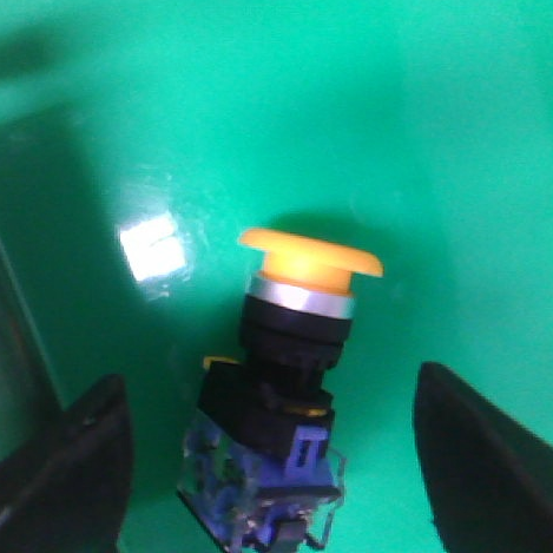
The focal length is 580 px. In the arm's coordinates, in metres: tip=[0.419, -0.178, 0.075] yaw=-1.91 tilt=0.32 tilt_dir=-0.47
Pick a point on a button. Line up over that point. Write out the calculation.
Button: pixel (300, 307)
Going straight down, the gripper lands at: (278, 394)
Offset right in the image ≈ 0.005 m
Offset up in the image ≈ 0.019 m
Image right, in the arm's axes = (cos(yaw), sin(yaw)) = (cos(-1.91), sin(-1.91)) = (-0.333, -0.943)
Image up, in the arm's axes = (-sin(yaw), cos(yaw)) = (0.943, -0.333)
Move = offset right · image right + offset up · image up = 0.005 · (-0.333, -0.943) + 0.019 · (0.943, -0.333) = (0.016, -0.011) m
Goal = tip + move = (0.419, -0.178) + (0.016, -0.011) = (0.435, -0.189) m
Distance to move = √(0.016² + (-0.011)²) = 0.019 m
Already lined up (within 0.02 m)? 0.019 < 0.02, so yes
